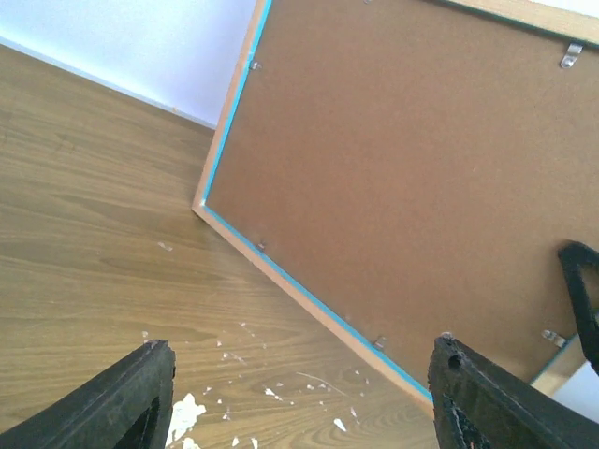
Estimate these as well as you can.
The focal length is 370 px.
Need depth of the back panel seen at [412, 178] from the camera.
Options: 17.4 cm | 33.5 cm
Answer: 33.5 cm
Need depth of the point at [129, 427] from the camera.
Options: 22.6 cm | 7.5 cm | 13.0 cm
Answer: 7.5 cm
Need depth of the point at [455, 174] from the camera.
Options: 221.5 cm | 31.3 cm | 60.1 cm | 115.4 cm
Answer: 31.3 cm
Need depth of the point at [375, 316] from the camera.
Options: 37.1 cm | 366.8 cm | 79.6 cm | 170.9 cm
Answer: 37.1 cm
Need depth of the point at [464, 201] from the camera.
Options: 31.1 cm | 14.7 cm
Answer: 31.1 cm
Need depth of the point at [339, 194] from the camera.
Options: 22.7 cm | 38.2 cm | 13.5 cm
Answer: 38.2 cm
